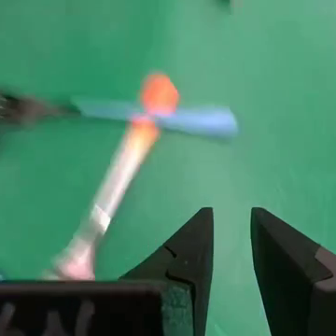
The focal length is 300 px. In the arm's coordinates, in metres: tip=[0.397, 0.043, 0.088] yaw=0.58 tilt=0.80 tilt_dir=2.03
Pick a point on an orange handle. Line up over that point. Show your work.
Orange handle: at (125, 160)
Where the gripper would land: (200, 260)
Offset right in the picture ≈ -0.055 m
Offset up in the picture ≈ 0.067 m
Picture right, in the arm's axes = (cos(yaw), sin(yaw)) = (cos(0.58), sin(0.58)) = (0.836, 0.548)
Picture up, in the arm's axes = (-sin(yaw), cos(yaw)) = (-0.548, 0.836)
Move = offset right × picture right + offset up × picture up = -0.055 × (0.836, 0.548) + 0.067 × (-0.548, 0.836) = (-0.083, 0.026) m
Target = tip + move = (0.397, 0.043) + (-0.083, 0.026) = (0.314, 0.069) m
Distance to move = √((-0.083)² + 0.026²) = 0.087 m
Already lined up (within 0.02 m)? 0.087 ≥ 0.02, so no
